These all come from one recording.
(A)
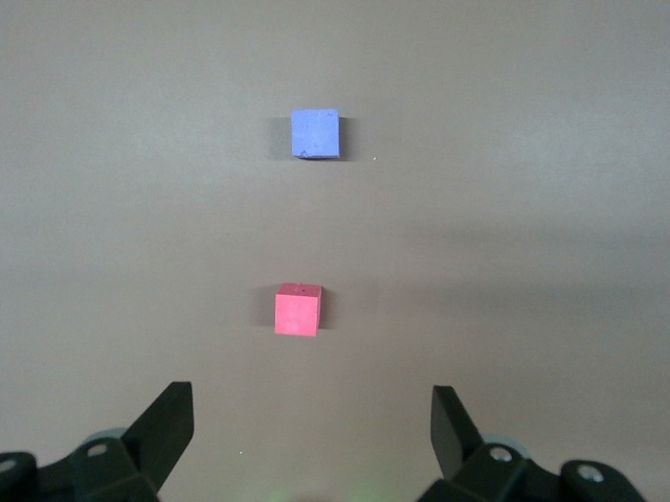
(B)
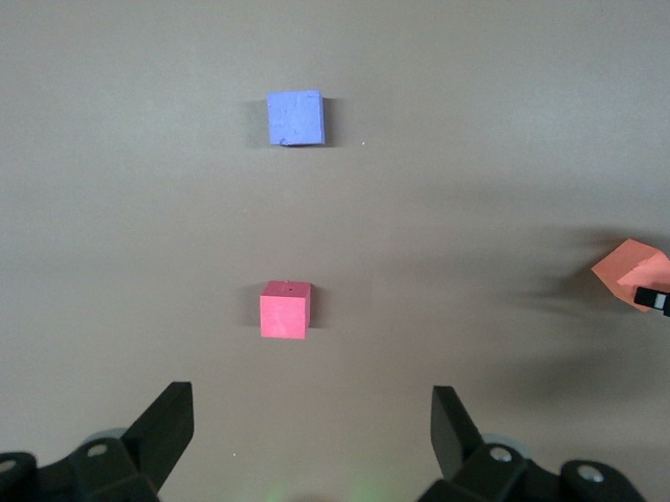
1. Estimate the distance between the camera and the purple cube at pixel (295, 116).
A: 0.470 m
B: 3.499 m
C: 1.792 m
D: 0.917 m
A
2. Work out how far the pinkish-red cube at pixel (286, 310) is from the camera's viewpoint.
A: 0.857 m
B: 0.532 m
B
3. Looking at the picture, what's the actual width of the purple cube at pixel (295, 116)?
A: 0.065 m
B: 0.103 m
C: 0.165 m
A
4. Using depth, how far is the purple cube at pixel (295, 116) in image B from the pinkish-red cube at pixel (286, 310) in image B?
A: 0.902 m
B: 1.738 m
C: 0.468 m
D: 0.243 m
D
